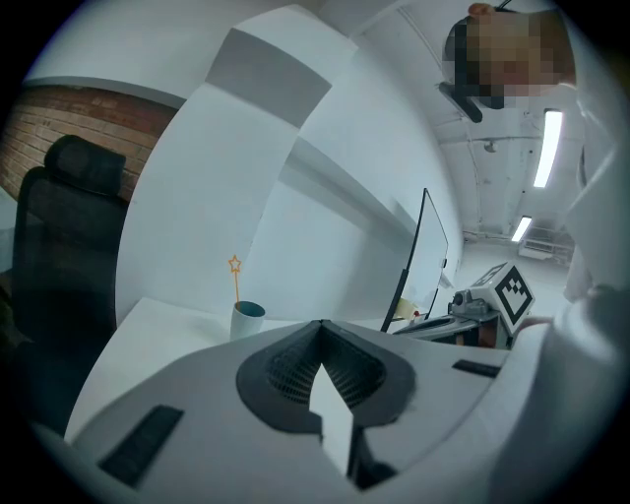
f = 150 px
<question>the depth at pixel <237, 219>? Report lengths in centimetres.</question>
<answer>41.4</answer>
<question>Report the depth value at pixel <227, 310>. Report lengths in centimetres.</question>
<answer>42.9</answer>
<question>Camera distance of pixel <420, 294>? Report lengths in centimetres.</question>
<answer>107.0</answer>
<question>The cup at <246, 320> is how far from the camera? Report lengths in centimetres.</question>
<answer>28.8</answer>
